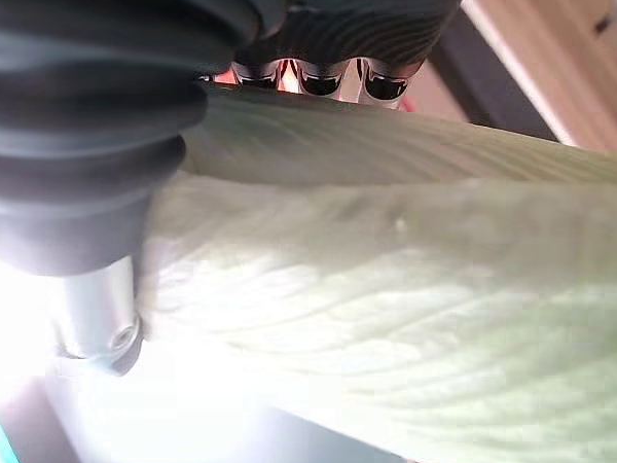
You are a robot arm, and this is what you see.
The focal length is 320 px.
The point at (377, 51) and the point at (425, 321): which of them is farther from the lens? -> the point at (377, 51)
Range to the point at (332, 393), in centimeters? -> 9 cm
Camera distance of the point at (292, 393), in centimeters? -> 9 cm
